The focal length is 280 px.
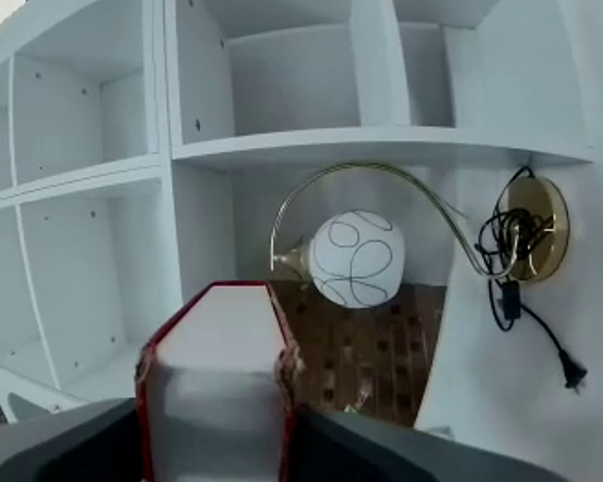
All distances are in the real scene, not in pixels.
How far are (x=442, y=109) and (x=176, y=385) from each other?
75.8 cm

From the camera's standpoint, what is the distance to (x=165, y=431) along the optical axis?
6.7 centimetres

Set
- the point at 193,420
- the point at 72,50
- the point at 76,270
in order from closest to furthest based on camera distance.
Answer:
the point at 193,420 → the point at 72,50 → the point at 76,270

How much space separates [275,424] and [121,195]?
1.921 ft

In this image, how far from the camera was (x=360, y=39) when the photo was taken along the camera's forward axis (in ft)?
1.326

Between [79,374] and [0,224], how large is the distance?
18.36 inches

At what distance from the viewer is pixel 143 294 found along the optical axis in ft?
1.924

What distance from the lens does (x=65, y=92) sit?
1.358ft

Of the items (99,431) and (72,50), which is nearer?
(99,431)

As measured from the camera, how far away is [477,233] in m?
0.509

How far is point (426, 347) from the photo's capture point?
3.138ft

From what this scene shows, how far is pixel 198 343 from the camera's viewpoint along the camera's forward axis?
3.23 inches

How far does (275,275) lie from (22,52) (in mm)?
1038

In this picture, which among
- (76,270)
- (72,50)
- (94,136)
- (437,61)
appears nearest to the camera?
(72,50)

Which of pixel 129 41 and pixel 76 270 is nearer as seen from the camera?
pixel 129 41

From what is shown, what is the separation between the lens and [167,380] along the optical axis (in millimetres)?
68

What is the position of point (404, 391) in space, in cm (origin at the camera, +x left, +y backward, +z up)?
(-35.8, -84.8, -47.6)

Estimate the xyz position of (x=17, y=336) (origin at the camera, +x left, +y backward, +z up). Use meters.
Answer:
(0.766, -0.472, -0.253)

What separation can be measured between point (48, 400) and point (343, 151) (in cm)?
71.4

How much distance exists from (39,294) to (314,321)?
0.880 m

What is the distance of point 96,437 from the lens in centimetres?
4.6

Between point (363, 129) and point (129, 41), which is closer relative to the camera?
point (363, 129)

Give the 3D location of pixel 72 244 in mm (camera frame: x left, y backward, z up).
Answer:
(467, -445, 4)
